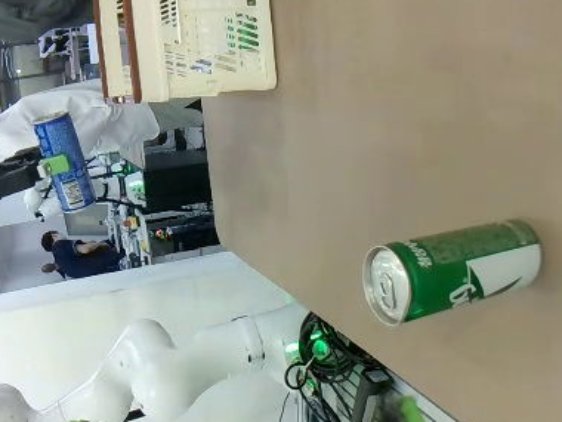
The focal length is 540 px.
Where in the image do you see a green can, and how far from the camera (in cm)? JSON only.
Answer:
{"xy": [454, 270], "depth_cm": 32.5}

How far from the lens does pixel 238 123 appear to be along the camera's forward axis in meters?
0.930

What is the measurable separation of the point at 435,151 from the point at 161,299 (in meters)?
1.683

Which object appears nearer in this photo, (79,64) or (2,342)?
(2,342)

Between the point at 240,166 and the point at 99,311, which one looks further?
the point at 99,311

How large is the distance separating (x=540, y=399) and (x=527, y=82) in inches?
9.69

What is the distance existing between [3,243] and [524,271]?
6.113 metres

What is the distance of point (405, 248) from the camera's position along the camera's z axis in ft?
1.084

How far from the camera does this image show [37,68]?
23.423ft

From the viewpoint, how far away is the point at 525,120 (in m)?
0.364

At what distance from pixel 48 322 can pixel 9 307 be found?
0.165 meters

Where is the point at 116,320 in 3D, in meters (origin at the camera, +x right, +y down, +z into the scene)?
(-0.627, 0.409, 1.924)

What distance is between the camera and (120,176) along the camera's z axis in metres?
2.946

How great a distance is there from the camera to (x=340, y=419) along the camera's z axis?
0.977 m

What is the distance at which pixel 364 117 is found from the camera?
568 millimetres

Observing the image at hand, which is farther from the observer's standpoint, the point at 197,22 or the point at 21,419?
the point at 21,419

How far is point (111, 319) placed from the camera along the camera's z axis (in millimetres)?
1917

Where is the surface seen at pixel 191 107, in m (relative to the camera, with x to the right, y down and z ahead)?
(-0.349, -0.414, 2.064)
